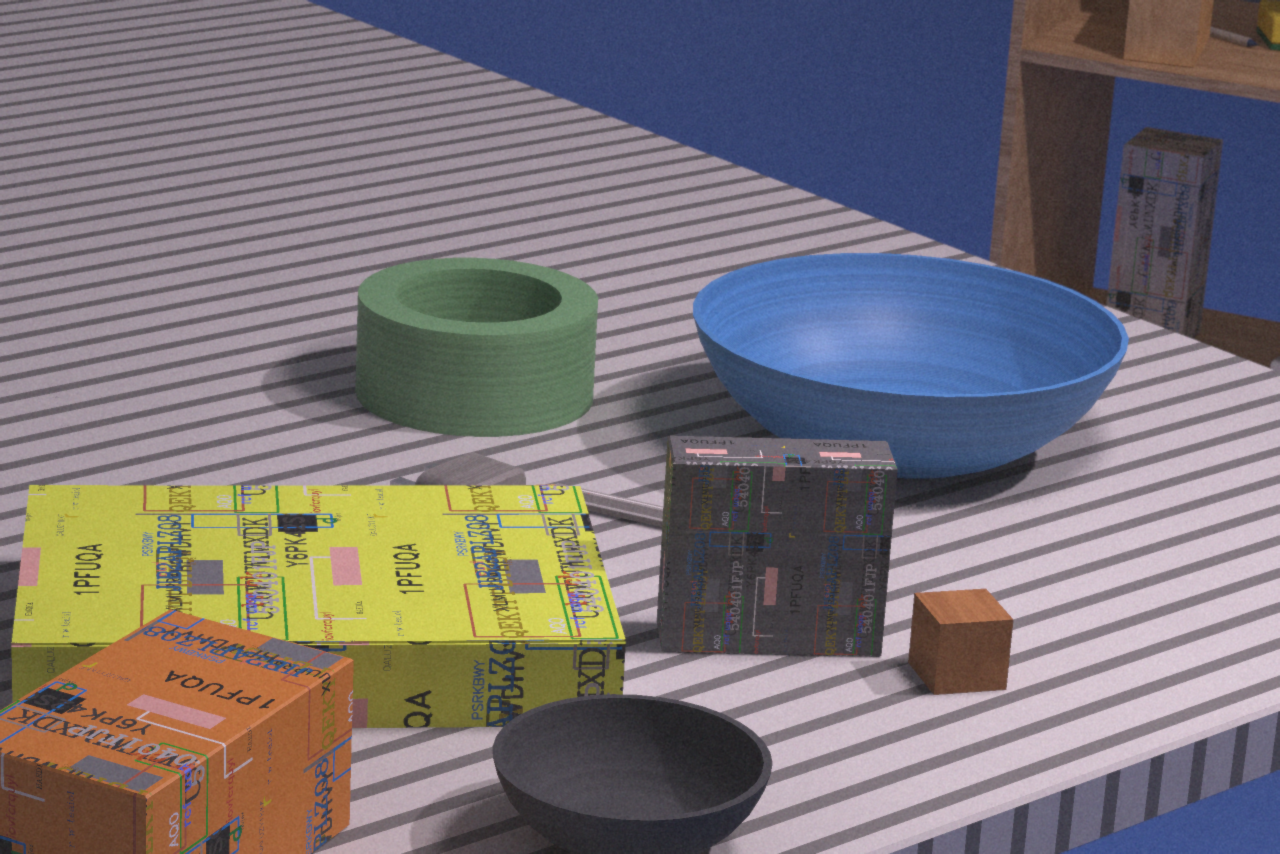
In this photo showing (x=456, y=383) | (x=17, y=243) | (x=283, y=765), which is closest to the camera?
(x=283, y=765)

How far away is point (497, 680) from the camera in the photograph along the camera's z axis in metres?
1.21

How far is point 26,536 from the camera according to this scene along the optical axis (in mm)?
1268

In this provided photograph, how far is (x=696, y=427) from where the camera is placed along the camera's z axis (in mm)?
1510

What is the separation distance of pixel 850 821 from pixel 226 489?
1.012 ft

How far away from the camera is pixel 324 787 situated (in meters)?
1.11

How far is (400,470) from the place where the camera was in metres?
1.44

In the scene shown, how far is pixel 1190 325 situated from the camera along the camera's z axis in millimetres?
3195

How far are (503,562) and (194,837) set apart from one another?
0.831 ft

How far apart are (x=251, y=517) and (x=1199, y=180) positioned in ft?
6.42

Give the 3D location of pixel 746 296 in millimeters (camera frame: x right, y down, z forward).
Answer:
(49, -60, 1539)

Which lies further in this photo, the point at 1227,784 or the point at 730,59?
the point at 730,59

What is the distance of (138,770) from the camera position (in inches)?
40.50

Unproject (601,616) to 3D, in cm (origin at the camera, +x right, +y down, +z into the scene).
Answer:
(-1.4, 6.9, 122.6)

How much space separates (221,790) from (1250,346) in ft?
7.49

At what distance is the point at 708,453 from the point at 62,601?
0.25 meters

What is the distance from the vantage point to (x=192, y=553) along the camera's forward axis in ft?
4.14

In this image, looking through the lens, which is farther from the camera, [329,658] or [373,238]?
[373,238]

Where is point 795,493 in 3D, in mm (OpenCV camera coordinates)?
(59, 25, 1260)

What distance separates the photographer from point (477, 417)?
1.48m

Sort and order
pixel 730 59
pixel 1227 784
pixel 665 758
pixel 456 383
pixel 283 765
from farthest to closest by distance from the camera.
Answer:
pixel 730 59 > pixel 456 383 > pixel 1227 784 > pixel 665 758 > pixel 283 765

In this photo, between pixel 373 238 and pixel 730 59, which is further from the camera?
pixel 730 59

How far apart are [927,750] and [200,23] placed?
107.8 centimetres
